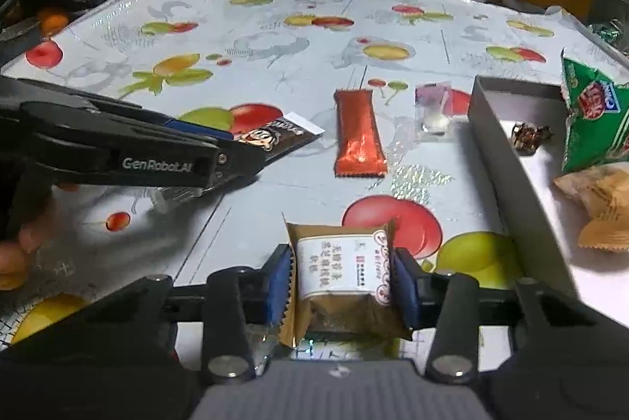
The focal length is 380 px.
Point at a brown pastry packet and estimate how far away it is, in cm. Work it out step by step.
Location: (340, 268)
Endpoints: (345, 227), (345, 332)
Apparent size = 332 - 227 = 105 px
Actual size ≈ 3.9 cm
Distance from the camera = focal length × actual size / apparent size = 380 × 3.9 / 105 = 14.1 cm
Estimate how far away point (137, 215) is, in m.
0.21
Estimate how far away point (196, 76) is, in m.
0.38
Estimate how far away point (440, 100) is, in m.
0.33
